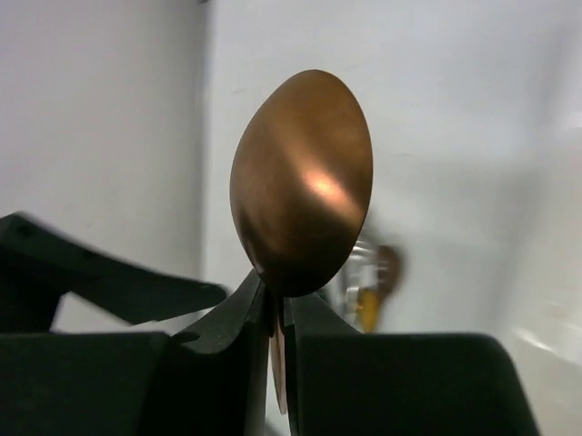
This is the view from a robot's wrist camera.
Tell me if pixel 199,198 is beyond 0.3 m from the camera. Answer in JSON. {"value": true}
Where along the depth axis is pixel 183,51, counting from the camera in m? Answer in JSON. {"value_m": 0.694}
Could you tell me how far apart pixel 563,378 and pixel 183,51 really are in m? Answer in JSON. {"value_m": 0.743}
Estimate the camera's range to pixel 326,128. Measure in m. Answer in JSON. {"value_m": 0.089}
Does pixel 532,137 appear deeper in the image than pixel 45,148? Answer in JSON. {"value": false}
